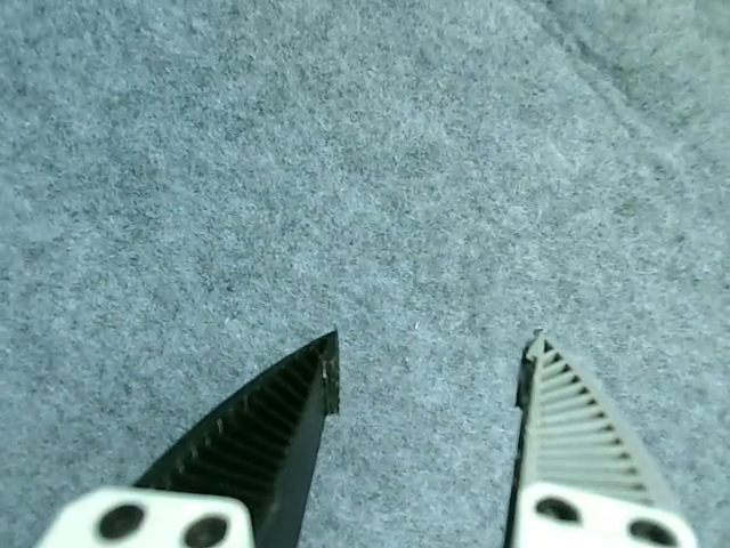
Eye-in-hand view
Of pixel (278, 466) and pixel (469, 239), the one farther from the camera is pixel (469, 239).
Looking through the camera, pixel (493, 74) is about 168 mm away.
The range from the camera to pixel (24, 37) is 167 mm.
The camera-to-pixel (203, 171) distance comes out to 175 mm.
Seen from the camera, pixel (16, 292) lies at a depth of 185 mm.
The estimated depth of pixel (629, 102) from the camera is 169 mm.
